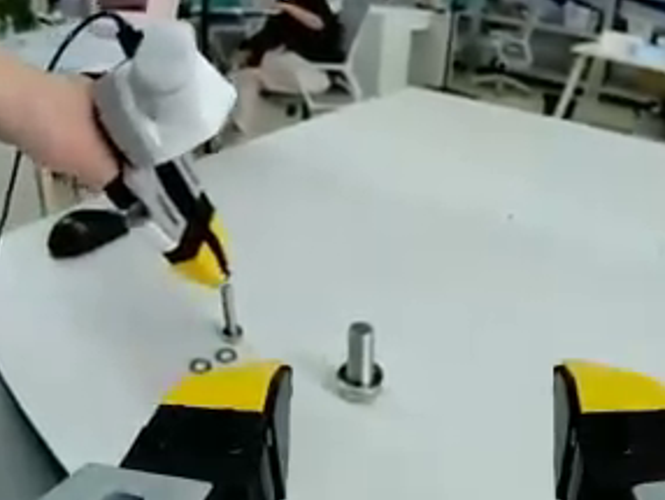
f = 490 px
Question: depth from camera for the spot at [633, 426]
In centimeters, please. No need to be exact.
Answer: about 8 cm

Question: Estimate the camera's range to the spot at [184, 105]. In centimeters, please. No need to be exact.
Answer: about 26 cm

Question: Find the depth of the spot at [289, 87]. In centimeters, please. No need to be exact.
Answer: about 243 cm

Question: Give the depth of the spot at [424, 59] relative to the camera. In centimeters, please. No need to be exact.
Answer: about 385 cm

Question: Does the spot at [454, 126] or the spot at [347, 47] sit farther from the camera?
Answer: the spot at [347, 47]

Question: How far are the spot at [424, 59] and the spot at [184, 105] from each other? In centimeters, please. No need to be exact.
Answer: about 399 cm

Question: Camera-to-spot at [391, 103] range? In centimeters, please. No need to be exact.
Answer: about 110 cm

